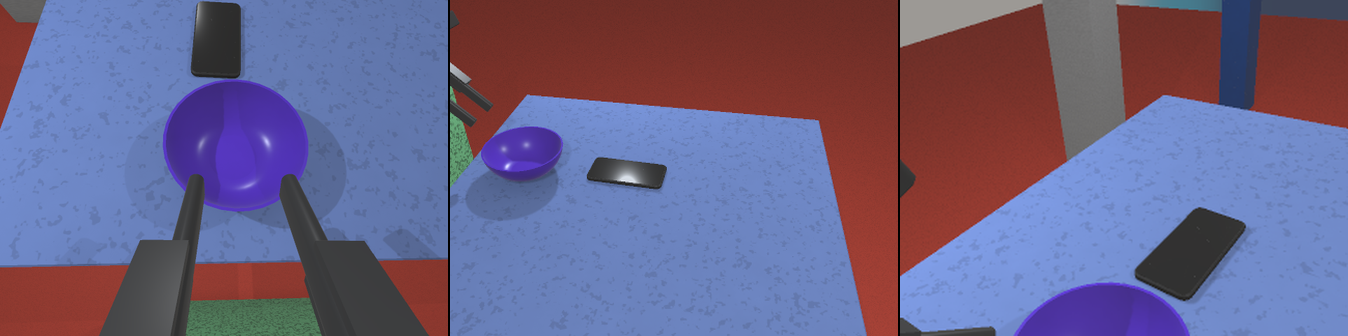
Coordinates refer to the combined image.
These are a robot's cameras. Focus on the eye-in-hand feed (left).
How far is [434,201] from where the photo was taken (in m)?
0.267

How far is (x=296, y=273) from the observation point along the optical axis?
3.369 ft

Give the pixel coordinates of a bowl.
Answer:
(235, 143)

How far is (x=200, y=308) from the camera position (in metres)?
0.850

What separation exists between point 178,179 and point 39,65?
28.0cm

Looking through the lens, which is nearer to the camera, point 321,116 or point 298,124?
point 298,124

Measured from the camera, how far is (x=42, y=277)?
0.980m

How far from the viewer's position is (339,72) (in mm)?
327

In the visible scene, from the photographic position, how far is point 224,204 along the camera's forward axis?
220 millimetres

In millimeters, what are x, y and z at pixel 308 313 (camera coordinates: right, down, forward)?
(290, 496, 767)

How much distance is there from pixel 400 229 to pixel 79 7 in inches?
21.12

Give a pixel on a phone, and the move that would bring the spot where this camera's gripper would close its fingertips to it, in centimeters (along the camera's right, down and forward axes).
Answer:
(217, 41), offset (-2.2, -19.7, 17.8)

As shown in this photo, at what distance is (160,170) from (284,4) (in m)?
0.341

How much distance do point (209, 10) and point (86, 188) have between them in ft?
1.024

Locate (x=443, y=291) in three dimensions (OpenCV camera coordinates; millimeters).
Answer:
(1008, 562, 1029)

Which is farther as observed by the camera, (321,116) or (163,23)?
(163,23)

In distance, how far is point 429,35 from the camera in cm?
36.0

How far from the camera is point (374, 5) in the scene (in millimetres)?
378

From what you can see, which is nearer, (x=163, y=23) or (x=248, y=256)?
(x=248, y=256)
